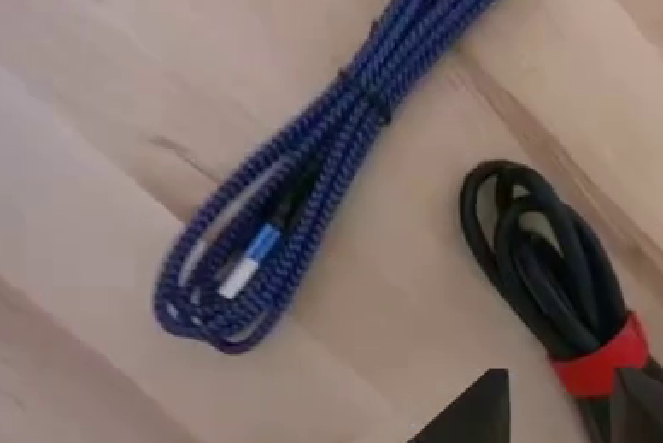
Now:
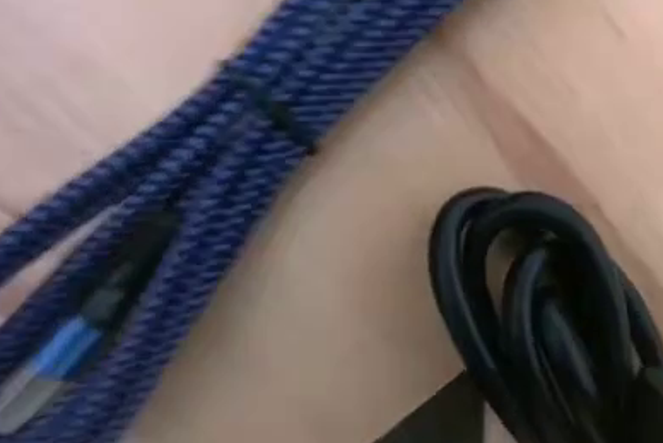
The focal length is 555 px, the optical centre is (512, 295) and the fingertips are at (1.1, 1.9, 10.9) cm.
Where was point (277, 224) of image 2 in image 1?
[373, 170]
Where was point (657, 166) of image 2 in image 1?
[596, 119]
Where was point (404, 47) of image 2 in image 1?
[443, 50]
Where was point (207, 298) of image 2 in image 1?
[336, 214]
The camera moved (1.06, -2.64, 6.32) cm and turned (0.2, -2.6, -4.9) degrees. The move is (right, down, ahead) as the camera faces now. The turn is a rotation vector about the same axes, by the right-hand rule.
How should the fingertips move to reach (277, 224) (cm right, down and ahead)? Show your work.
In image 1: (373, 170)
Lens distortion: small
Without the rotation = (373, 170) rotated by (-0.2, 2.6, 4.9) degrees = (410, 163)
Parallax in x = 410 - 277 = 133 px
Pixels from centre = 410 - 512 = -102 px
Depth = (focal length × move right - pixels from centre × move ahead) / parallax = (555 × 1.06 - (-102) × 6.32) / 133 = (588.3 - (-644.64)) / 133 = 1232.94 / 133 = 9.3 cm
Right of the camera = (x - centre x) × depth / focal length = (277 - 512) × 9.3 / 555 = -3.9 cm
Down from the camera = (y - centre y) × depth / focal length = (224 - 295) × 9.3 / 555 = -1.2 cm
Offset = (right, down, depth) - fingertips = (-3.9, -1.2, 9.3) - (1.1, 1.9, 10.9) = (-5.0, -3.1, -1.6) cm
Would closing now pinch that exact spot? no
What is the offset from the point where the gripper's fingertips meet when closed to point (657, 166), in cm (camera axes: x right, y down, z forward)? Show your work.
In image 1: (596, 119)
Lens distortion: small
Without the rotation = (596, 119) rotated by (-0.2, 2.6, 4.9) degrees = (637, 129)
Parallax in y = 129 - 166 = -37 px
Pixels from centre = 129 - 295 = -166 px
Depth = (focal length × move down - pixels from centre × move ahead) / parallax = (555 × (-2.64) - (-166) × 6.32) / (-37) = (-1465.2 - (-1049.12)) / (-37) = -416.08 / (-37) = 11.2 cm
Right of the camera = (x - centre x) × depth / focal length = (657 - 512) × 11.2 / 555 = 2.9 cm
Down from the camera = (y - centre y) × depth / focal length = (166 - 295) × 11.2 / 555 = -2.6 cm
Offset = (right, down, depth) - fingertips = (2.9, -2.6, 11.2) - (1.1, 1.9, 10.9) = (1.8, -4.5, 0.3) cm
Would closing now pinch that exact spot? no
